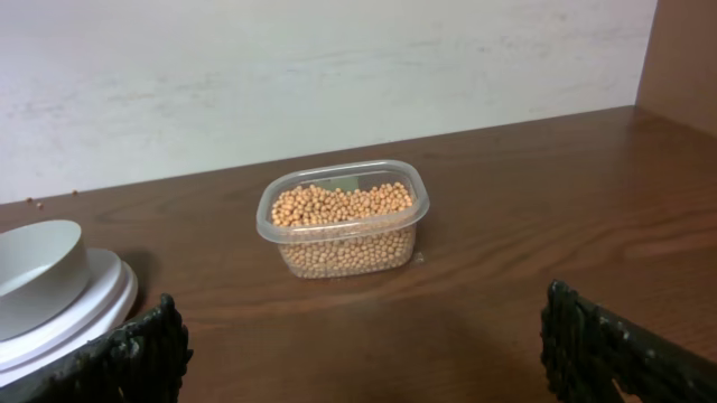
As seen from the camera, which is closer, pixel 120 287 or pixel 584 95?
pixel 120 287

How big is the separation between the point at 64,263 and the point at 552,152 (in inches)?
23.10

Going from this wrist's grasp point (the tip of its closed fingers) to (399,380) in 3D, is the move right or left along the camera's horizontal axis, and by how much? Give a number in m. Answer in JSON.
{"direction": "right", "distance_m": 0.032}

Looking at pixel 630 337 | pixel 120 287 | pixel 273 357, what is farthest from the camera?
pixel 120 287

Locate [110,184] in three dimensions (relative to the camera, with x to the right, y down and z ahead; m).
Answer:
(-0.413, -0.026, 0.609)

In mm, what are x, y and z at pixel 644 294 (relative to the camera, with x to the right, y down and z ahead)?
(235, 77, 292)

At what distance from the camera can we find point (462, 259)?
1.169 feet

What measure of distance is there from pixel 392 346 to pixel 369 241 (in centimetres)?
8.9

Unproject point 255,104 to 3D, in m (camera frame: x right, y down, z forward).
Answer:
(-0.156, -0.150, 0.572)

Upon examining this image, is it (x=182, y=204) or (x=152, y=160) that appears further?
(x=152, y=160)

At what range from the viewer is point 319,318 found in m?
0.314

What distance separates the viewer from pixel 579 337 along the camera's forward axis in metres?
0.077

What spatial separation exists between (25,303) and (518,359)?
370 millimetres

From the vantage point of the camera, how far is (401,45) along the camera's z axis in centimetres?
55.4

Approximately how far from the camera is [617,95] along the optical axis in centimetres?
63.2

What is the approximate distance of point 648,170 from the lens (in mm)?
451

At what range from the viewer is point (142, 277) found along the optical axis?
39.6 cm

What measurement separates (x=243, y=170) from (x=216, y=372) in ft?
1.239

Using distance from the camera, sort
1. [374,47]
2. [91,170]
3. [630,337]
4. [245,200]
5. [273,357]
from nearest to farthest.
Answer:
1. [630,337]
2. [273,357]
3. [245,200]
4. [374,47]
5. [91,170]

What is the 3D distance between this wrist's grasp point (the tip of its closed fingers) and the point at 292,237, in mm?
218

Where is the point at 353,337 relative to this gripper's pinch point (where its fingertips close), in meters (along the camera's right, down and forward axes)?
(-0.001, 0.076, 0.197)

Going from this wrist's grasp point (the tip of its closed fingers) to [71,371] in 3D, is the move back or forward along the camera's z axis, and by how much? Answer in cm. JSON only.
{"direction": "back", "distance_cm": 3.0}

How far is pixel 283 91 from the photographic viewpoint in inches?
22.35

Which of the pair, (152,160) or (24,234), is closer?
(24,234)

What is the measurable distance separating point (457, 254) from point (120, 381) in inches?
12.78

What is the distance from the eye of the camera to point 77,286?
0.314m

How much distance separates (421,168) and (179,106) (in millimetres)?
383
